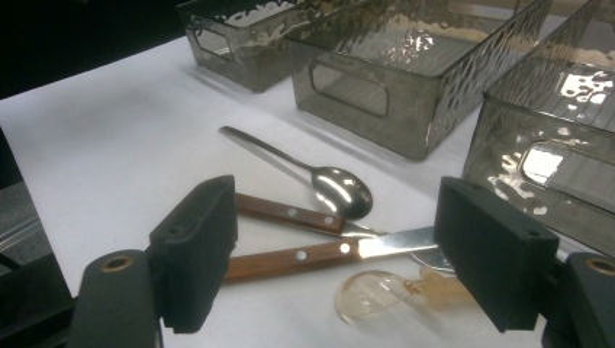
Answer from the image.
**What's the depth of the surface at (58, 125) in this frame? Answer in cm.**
36.2

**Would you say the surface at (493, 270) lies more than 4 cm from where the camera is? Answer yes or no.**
Yes.

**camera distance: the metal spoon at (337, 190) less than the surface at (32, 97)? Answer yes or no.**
Yes.

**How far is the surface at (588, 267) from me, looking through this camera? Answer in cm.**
6.1

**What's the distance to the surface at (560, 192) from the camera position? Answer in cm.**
18.3

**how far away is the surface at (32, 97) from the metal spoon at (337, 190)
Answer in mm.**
444

